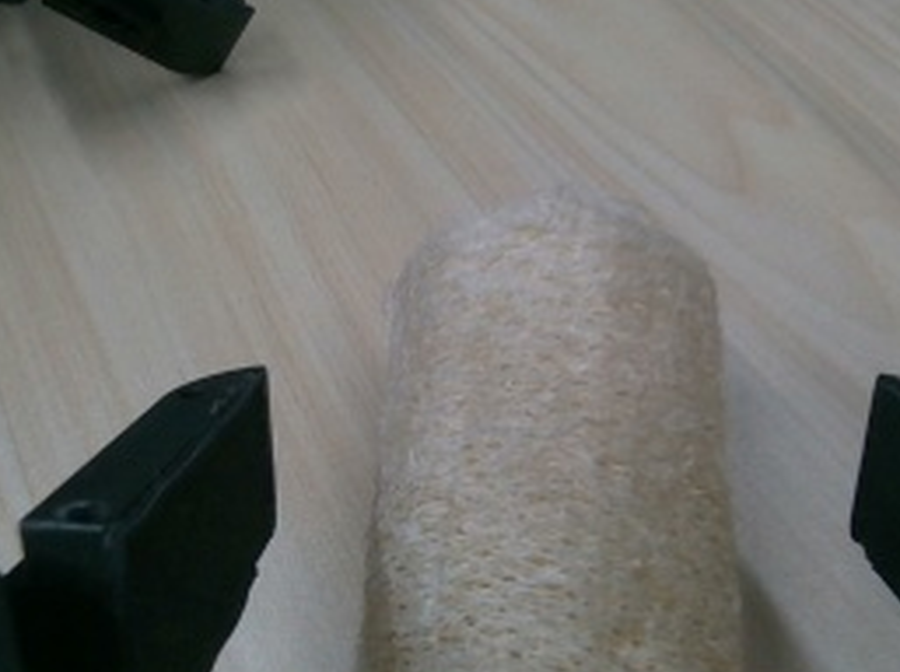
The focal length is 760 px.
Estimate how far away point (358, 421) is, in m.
0.144
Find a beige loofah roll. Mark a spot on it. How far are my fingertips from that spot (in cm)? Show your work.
Where the fingertips would meet: at (549, 397), depth ~ 11.2 cm
Beige loofah roll: at (555, 642), depth ~ 7.7 cm
Forward = object depth - fingertip depth = 7.7 - 11.2 = -3.5 cm
Right of the fingertips ~ -0.2 cm
Down from the fingertips ~ 2.3 cm
Distance = sqrt(forward**2 + right**2 + down**2) = sqrt((-3.5)**2 + (-0.2)**2 + 2.3**2) = 4.2 cm
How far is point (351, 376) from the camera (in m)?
0.149
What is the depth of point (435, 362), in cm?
9.7
